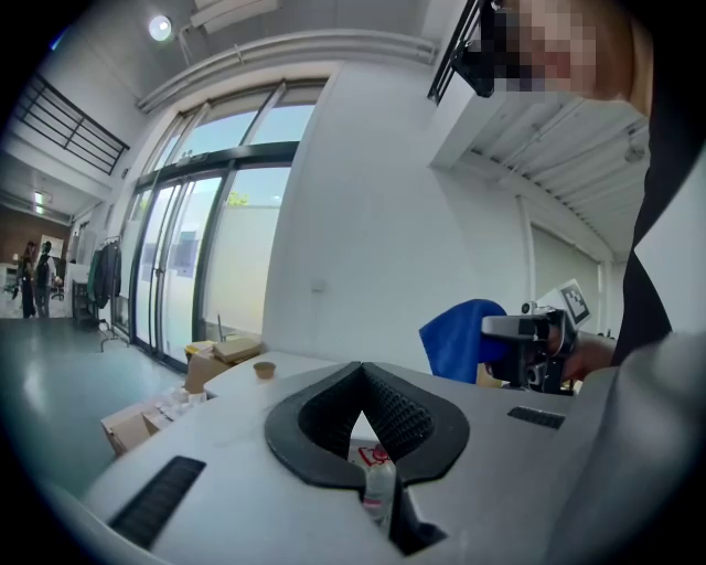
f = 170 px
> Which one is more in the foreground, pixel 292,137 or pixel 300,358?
Pixel 300,358 is closest.
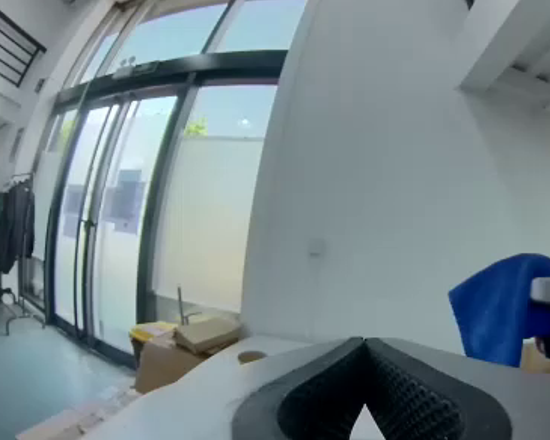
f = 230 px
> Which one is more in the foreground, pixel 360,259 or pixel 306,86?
Pixel 360,259 is closest.
